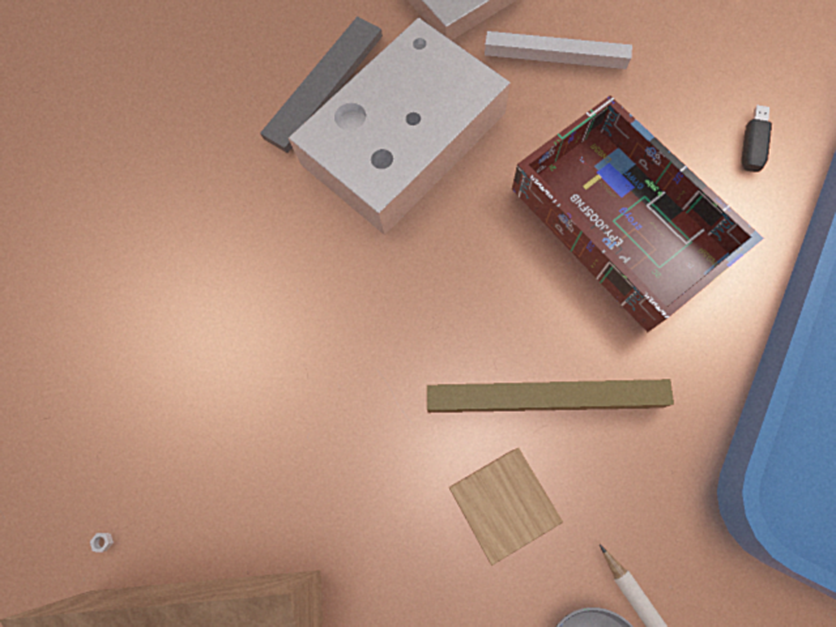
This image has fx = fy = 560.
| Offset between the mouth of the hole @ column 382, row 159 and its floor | 1.5 cm |
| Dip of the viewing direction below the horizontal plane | 73° |
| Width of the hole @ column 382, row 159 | 1.5 cm |
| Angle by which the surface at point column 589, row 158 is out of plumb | 90° |
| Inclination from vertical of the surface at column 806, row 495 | 90° |
